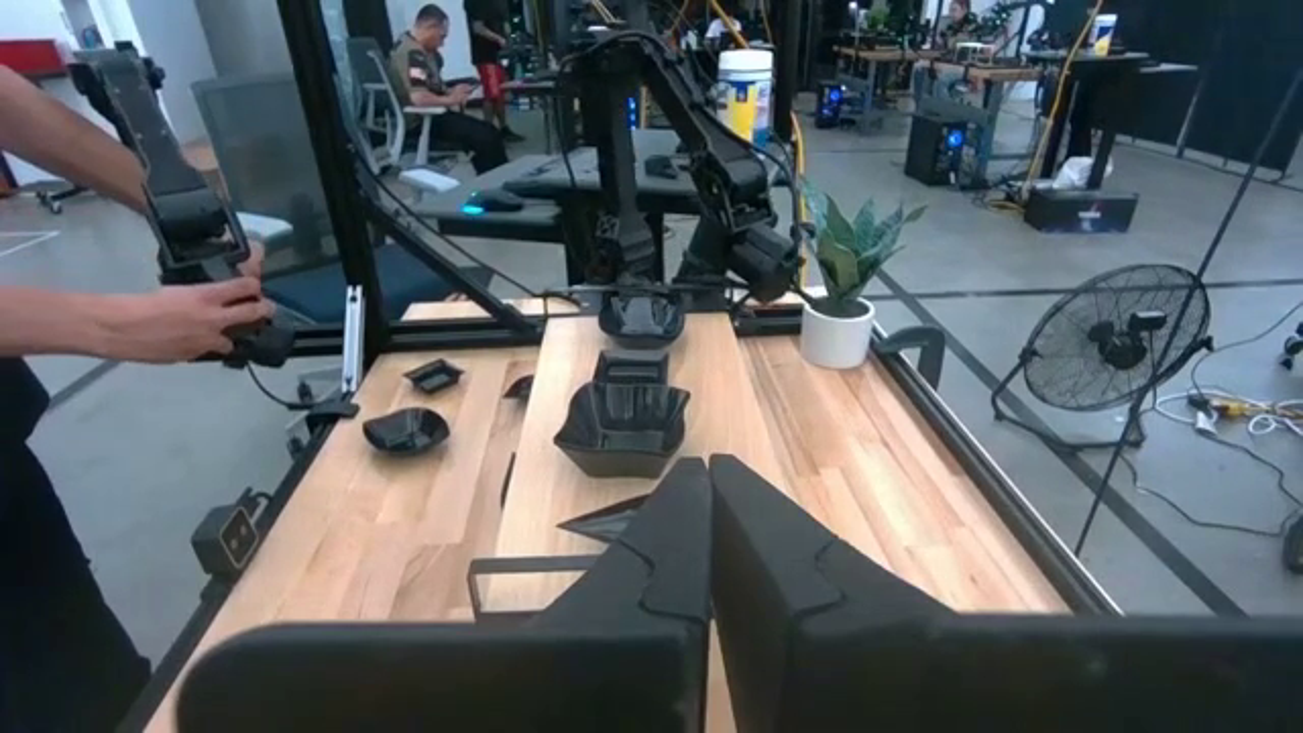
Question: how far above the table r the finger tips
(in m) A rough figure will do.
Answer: 0.39

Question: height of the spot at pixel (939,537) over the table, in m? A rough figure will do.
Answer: 0.00

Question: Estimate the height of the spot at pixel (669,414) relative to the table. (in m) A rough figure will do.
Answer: 0.19

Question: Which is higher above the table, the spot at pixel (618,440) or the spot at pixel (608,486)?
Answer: spot at pixel (618,440)

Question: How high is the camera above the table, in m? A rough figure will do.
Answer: 0.46

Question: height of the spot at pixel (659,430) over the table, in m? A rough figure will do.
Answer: 0.19

